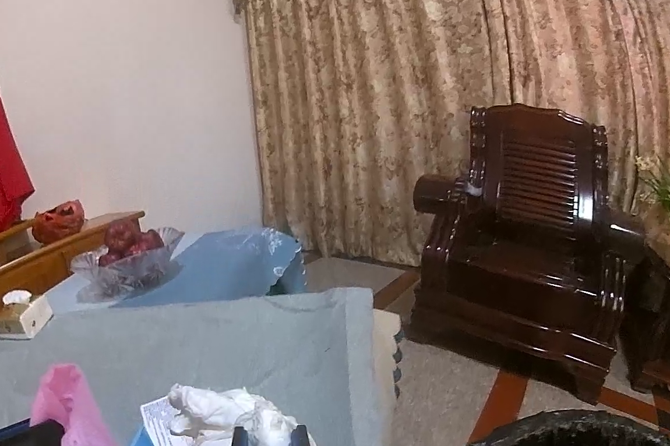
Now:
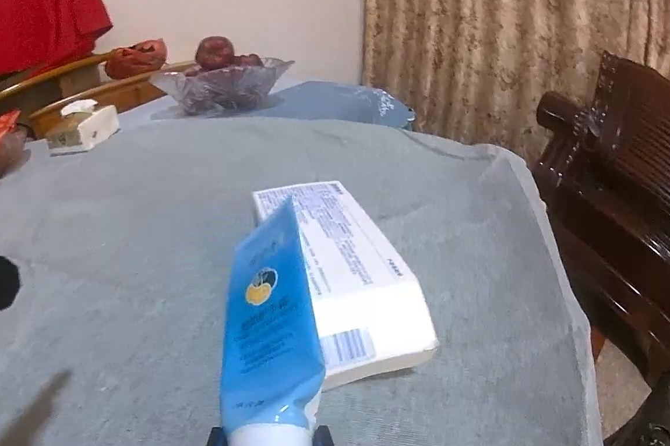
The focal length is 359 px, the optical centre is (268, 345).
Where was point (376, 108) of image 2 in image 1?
[265, 250]
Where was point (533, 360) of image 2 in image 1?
out of view
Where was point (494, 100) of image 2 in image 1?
[384, 191]
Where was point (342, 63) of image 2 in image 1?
[244, 190]
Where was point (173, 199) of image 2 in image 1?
[103, 397]
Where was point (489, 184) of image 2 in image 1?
[328, 334]
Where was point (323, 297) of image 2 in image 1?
out of view
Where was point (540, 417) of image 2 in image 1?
out of view
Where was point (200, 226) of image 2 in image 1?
[123, 421]
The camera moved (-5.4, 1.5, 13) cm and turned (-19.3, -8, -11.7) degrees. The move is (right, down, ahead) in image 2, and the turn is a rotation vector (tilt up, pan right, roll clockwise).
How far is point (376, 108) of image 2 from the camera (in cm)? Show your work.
Same point in image 1: (265, 250)
Lens distortion: too large to triangulate
Estimated depth ≈ 68.7 cm
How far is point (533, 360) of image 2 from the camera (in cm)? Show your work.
Same point in image 1: out of view, so can't triangulate
Estimated depth ≈ 13.6 cm
